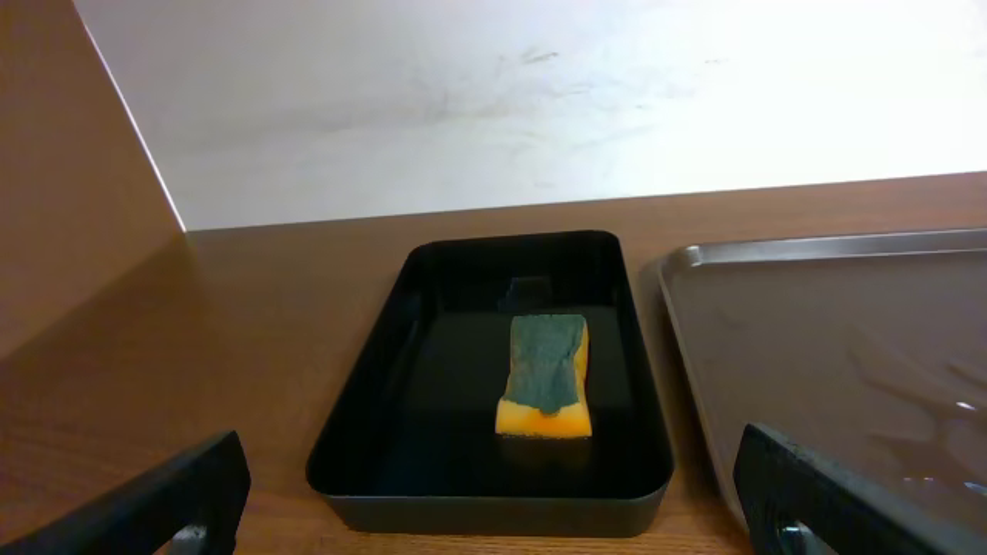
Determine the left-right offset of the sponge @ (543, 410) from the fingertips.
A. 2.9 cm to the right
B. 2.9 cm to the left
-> A.
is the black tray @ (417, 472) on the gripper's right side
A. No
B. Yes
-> A.
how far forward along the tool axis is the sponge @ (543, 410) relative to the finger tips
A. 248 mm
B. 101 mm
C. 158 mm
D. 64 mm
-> C.
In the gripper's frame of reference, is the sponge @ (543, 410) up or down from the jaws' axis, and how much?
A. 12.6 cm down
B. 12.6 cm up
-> A.
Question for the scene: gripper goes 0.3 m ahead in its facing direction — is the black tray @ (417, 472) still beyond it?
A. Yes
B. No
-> B.
